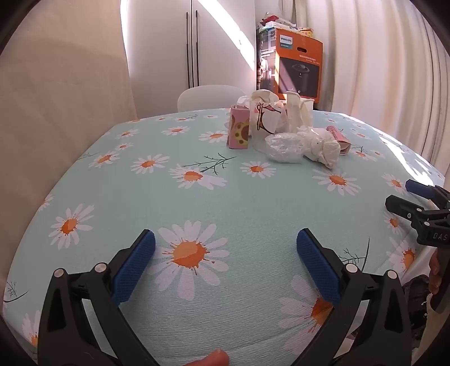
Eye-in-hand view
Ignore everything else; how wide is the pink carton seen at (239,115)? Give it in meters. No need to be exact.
About 0.03m across.
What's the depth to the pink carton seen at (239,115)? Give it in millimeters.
Somewhere near 220mm.
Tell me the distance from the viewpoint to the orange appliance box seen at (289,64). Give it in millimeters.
Depth: 911mm.
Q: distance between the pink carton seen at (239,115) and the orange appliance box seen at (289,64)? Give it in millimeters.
1081mm or so.
